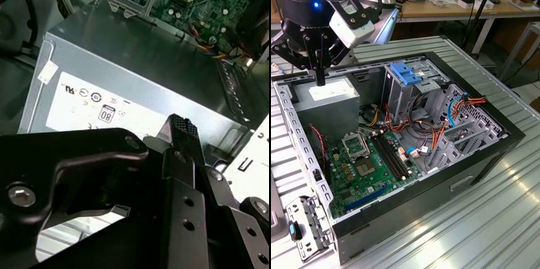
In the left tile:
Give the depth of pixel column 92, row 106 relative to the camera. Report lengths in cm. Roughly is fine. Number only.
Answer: 21
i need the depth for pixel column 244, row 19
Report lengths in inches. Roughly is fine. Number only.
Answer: 10
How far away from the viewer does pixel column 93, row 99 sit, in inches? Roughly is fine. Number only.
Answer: 8
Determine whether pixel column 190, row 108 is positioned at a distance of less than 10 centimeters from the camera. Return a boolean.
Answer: False
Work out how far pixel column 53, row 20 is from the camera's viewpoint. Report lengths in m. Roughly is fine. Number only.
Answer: 0.34
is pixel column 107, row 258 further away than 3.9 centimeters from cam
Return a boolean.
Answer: True
